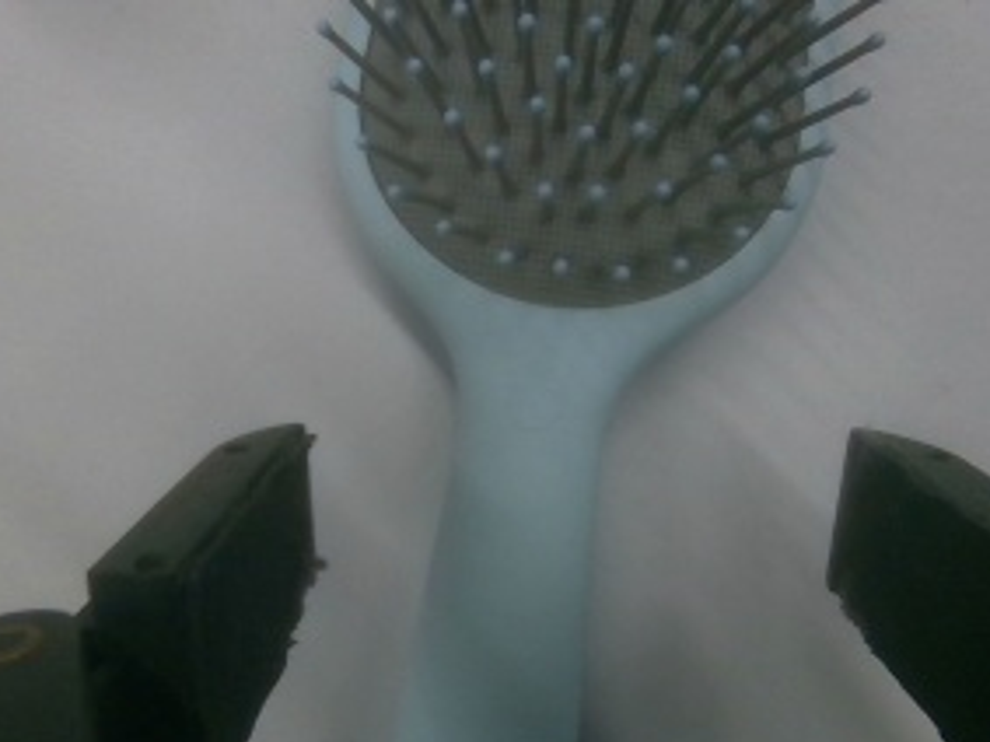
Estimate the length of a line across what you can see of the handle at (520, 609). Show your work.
Physical size ≈ 2.2 cm
Endpoints: (426, 600), (582, 616)
Size in the image = √((582 - 426)² + (616 - 600)²) = 157 px
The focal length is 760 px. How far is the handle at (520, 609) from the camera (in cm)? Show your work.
Distance from the camera = focal length × physical size / size in the image = 760 × 2.2 / 157 = 10.6 cm
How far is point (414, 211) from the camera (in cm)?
10.4
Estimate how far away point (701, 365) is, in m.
0.12
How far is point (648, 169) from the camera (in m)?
0.08
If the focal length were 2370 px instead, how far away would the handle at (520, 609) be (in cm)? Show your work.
Distance from the camera = focal length × physical size / size in the image = 2370 × 2.2 / 157 = 33.2 cm
